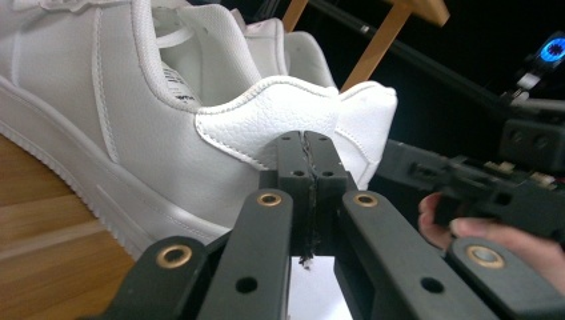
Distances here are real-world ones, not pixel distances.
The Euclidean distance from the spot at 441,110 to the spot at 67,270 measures 119.5 centimeters.
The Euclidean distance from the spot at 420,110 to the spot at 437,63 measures 18.1 centimeters.
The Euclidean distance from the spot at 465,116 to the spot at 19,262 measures 123.6 centimeters.
